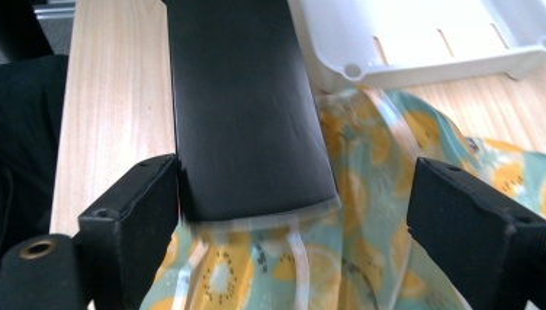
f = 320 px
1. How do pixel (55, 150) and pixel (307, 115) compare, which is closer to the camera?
pixel (307, 115)
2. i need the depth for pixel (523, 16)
28.9cm
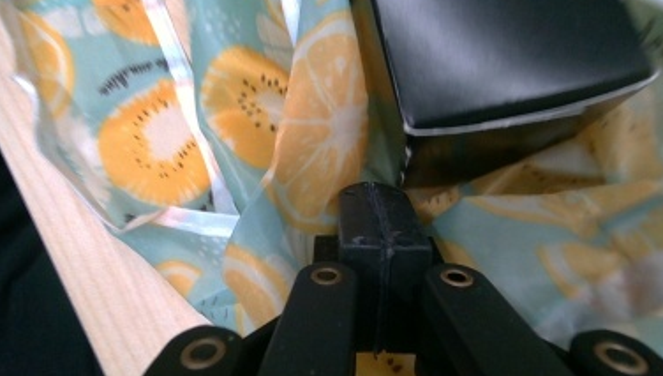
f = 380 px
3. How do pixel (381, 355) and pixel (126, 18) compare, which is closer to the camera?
pixel (381, 355)
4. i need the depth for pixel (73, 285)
12.8cm
